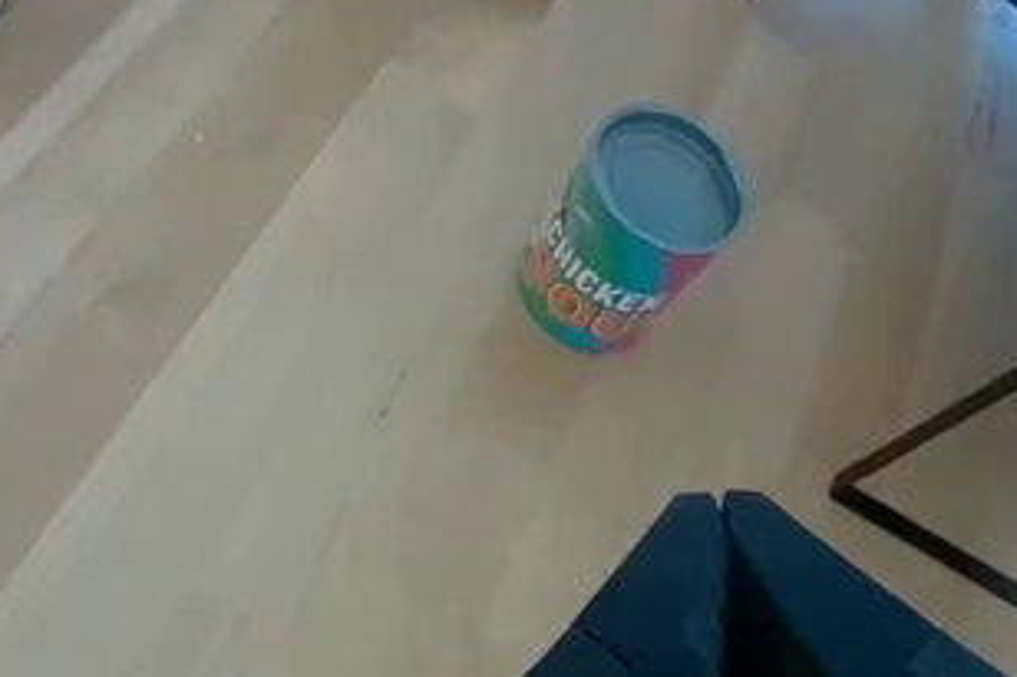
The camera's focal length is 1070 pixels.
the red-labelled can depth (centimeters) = 38
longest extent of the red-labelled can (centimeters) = 10
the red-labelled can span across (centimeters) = 6
